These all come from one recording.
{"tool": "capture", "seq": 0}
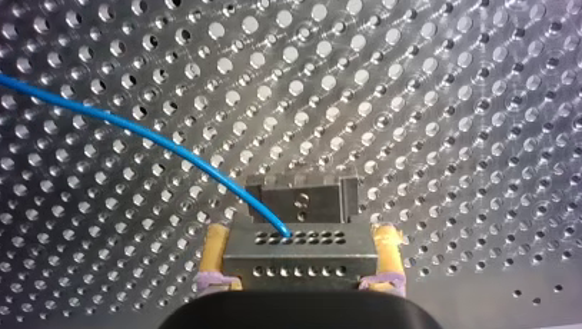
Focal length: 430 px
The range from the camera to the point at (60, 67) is 28 centimetres.
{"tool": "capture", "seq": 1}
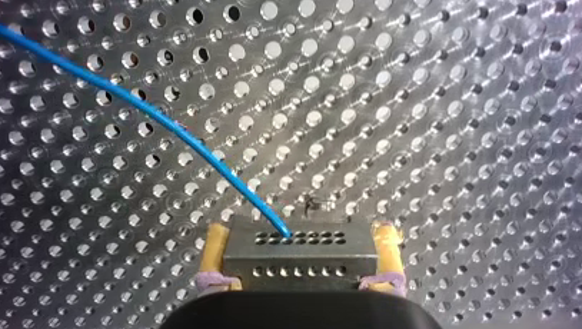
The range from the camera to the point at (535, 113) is 27 centimetres.
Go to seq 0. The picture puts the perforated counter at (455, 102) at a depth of 29 centimetres.
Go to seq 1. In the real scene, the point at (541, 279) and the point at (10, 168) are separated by 38 centimetres, point to point.
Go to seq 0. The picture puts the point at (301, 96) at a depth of 29 centimetres.
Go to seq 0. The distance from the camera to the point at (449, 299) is 36 centimetres.
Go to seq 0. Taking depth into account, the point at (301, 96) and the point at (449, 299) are 21 centimetres apart.
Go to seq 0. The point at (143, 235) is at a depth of 33 centimetres.
